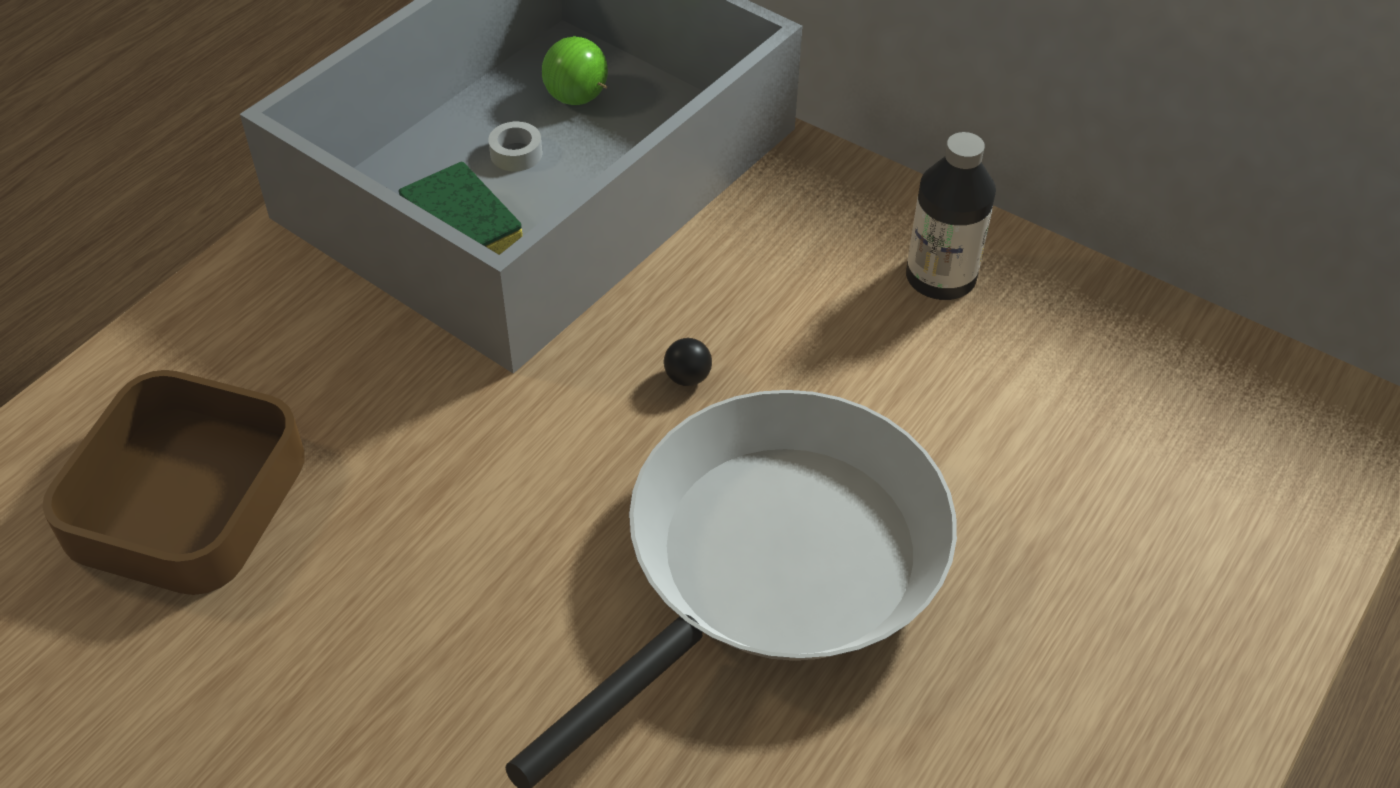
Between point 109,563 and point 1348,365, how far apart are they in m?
1.003

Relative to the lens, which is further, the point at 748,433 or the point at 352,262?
the point at 352,262

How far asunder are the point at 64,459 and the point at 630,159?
51.0 cm

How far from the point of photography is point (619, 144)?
1432 millimetres

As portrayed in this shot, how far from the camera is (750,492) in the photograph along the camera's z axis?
1.167m

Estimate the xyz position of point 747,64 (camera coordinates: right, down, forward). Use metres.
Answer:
(0.042, -0.290, 1.325)

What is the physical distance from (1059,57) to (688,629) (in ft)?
2.710

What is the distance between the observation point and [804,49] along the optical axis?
1768 mm

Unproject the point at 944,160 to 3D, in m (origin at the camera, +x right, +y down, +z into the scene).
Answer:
(0.200, -0.191, 1.229)

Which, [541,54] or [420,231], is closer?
[420,231]

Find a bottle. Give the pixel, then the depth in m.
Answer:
[951,221], 1.238 m

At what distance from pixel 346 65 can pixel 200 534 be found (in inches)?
17.57

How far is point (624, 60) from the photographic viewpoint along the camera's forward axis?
4.968ft

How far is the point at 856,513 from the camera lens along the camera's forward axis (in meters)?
1.156

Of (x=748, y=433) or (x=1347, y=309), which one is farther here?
(x=1347, y=309)

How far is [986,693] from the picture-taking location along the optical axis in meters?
1.061

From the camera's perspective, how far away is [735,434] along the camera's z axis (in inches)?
46.58

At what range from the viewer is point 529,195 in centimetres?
138.4
